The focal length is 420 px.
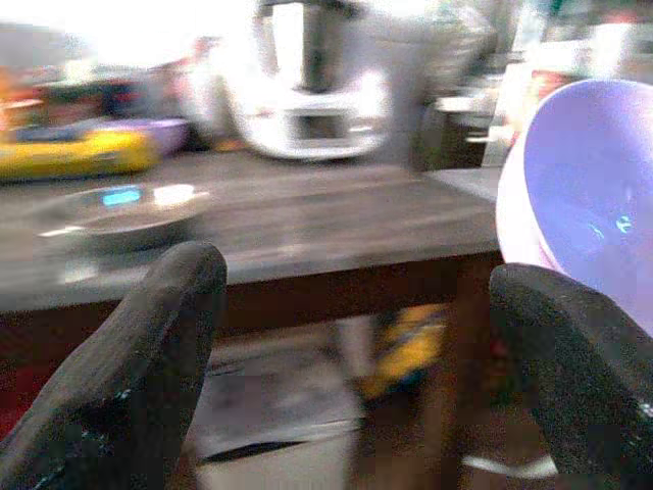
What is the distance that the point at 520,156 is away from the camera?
0.176 metres

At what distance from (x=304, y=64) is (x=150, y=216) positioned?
0.455 m

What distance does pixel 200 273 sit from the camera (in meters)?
0.085

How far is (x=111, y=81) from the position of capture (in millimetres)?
837

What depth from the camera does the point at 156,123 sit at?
2.715 ft

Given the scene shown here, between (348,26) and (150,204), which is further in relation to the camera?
(348,26)

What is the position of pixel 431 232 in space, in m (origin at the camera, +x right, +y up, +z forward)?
(0.111, 0.013, 0.465)

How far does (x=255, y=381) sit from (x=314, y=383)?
0.125 m

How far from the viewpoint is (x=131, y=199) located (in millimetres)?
468

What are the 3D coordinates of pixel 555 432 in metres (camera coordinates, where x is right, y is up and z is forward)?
(0.041, -0.035, 0.076)

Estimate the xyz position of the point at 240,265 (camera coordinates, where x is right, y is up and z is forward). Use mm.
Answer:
(-83, -20, 377)

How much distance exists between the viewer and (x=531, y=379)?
0.278ft

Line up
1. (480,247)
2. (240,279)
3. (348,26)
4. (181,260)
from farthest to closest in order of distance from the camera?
(348,26), (480,247), (240,279), (181,260)

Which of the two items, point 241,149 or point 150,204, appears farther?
point 241,149

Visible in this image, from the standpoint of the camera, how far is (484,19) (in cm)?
85.3

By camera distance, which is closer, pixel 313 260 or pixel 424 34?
pixel 313 260

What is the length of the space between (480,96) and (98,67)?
2.625 feet

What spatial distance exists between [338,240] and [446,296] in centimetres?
15.2

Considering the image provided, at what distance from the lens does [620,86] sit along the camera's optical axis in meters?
0.201

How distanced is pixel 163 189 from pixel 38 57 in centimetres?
63.2

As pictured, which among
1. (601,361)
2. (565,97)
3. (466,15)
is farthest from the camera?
(466,15)

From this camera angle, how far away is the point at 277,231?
0.455 m

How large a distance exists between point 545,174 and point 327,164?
580 millimetres
